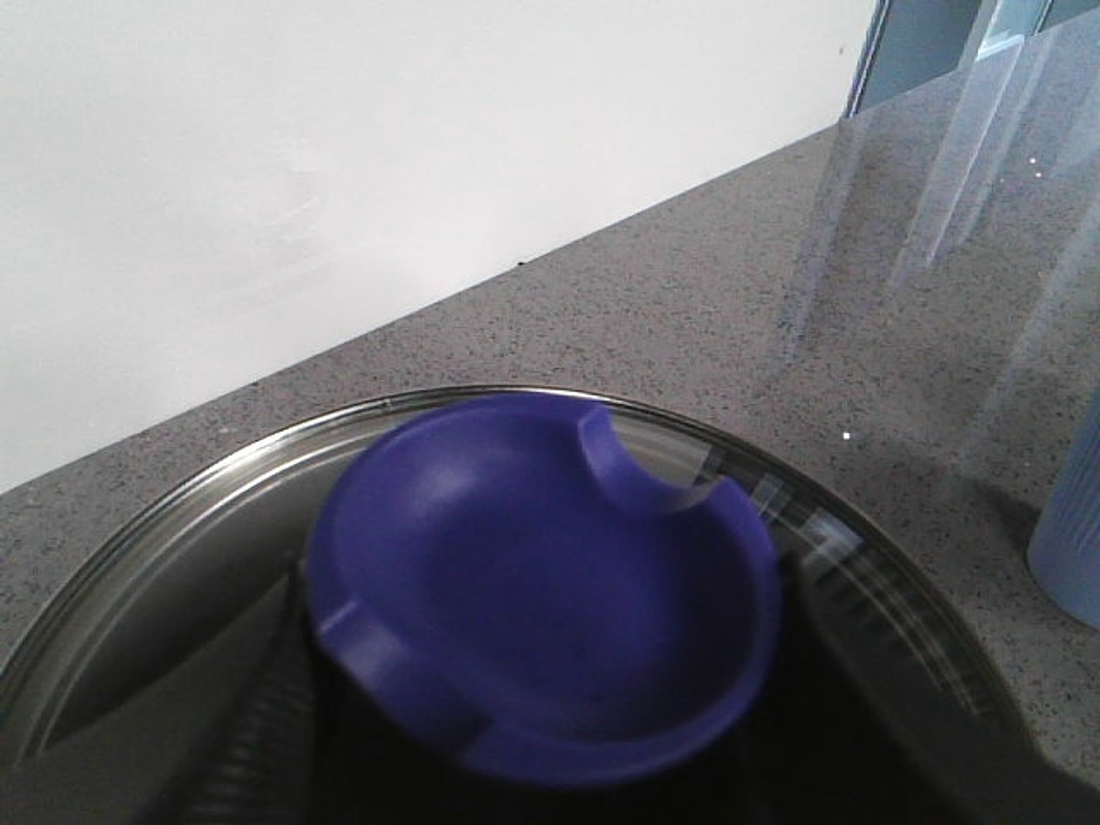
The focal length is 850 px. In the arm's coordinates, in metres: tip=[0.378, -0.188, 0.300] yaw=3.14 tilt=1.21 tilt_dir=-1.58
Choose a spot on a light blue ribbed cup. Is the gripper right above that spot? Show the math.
Light blue ribbed cup: pixel (1063, 554)
Spot straight below the gripper: (547, 619)
Gap right in the picture ≈ 0.208 m
Gap up in the picture ≈ 0.140 m
Picture right, in the arm's axes = (cos(yaw), sin(yaw)) = (cos(3.14), sin(3.14)) = (-1.000, 0.002)
Picture up, in the arm's axes = (-sin(yaw), cos(yaw)) = (-0.002, -1.000)
Move = gap right · picture right + gap up · picture up = 0.208 · (-1.000, 0.002) + 0.140 · (-0.002, -1.000) = (-0.208, -0.140) m
Goal = tip + move = (0.378, -0.188) + (-0.208, -0.140) = (0.170, -0.328) m
Distance to move = √((-0.208)² + (-0.140)²) = 0.251 m
Lined up (within 0.02 m)? 0.251 ≥ 0.02, so no
